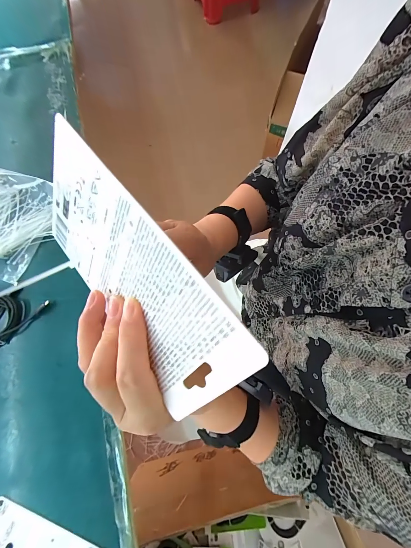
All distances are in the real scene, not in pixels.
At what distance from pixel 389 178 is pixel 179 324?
0.18 meters

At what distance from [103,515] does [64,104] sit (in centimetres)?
73.8

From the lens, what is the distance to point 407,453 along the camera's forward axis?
161 millimetres

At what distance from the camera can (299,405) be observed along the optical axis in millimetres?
292

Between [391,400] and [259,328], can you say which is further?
[259,328]

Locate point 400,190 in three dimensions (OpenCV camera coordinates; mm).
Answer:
(134, -57, 164)

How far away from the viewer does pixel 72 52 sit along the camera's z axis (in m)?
0.57

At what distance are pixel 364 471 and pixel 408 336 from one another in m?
0.14

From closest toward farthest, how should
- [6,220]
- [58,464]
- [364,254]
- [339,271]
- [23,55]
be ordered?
[364,254] < [339,271] < [58,464] < [6,220] < [23,55]

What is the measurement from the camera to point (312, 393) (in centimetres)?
24.8

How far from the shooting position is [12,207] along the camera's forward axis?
1.456ft

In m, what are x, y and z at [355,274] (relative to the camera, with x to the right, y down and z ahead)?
(0.125, 0.000, 0.199)

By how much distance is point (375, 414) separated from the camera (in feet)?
0.58

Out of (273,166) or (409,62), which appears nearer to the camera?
(409,62)

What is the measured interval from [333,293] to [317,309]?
22mm

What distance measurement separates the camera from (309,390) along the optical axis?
25.1 centimetres

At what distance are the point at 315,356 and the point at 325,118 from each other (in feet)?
0.76

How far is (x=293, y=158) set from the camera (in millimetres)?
279

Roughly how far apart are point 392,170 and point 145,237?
7.05 inches

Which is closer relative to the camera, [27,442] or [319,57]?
[27,442]

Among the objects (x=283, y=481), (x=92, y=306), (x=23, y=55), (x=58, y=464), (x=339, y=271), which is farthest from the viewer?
(x=23, y=55)

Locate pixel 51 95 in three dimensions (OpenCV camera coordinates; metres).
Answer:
(-0.340, -0.395, 0.530)

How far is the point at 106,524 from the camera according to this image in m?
0.32
